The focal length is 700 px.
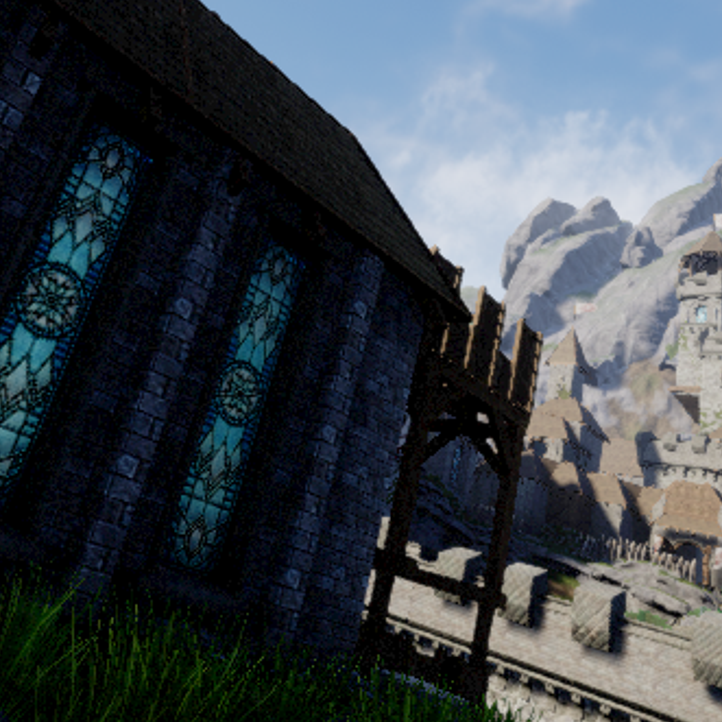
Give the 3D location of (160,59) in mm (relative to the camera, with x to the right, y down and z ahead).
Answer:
(-2559, -3857, 8197)

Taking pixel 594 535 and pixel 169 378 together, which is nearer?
pixel 169 378

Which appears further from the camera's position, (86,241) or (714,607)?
(714,607)

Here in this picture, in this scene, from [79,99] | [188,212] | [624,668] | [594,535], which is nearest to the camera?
[79,99]

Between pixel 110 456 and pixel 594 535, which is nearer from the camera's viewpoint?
pixel 110 456

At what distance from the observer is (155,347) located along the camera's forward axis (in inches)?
318

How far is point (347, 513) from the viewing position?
36.9ft

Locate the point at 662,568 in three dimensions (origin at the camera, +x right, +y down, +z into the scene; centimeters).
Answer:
(2445, 1670, 6896)

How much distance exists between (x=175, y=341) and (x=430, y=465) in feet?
213

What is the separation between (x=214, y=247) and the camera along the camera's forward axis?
8656 millimetres

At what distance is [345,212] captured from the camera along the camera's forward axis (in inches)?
423

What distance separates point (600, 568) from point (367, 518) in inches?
2490

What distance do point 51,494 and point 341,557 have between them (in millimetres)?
5077

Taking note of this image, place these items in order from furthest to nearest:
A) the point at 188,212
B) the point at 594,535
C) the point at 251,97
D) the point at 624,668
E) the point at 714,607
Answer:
the point at 594,535
the point at 714,607
the point at 624,668
the point at 251,97
the point at 188,212

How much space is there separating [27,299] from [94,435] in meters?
1.71

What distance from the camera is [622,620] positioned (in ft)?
97.0

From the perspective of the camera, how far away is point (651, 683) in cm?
2840

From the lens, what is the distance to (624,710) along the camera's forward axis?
94.0ft

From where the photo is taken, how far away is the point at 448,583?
1836cm

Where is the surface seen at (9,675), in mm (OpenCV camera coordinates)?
(-2233, 1963, 4425)

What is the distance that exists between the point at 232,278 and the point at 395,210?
486 centimetres

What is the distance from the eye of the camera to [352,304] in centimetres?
1076

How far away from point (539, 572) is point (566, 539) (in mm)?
47649
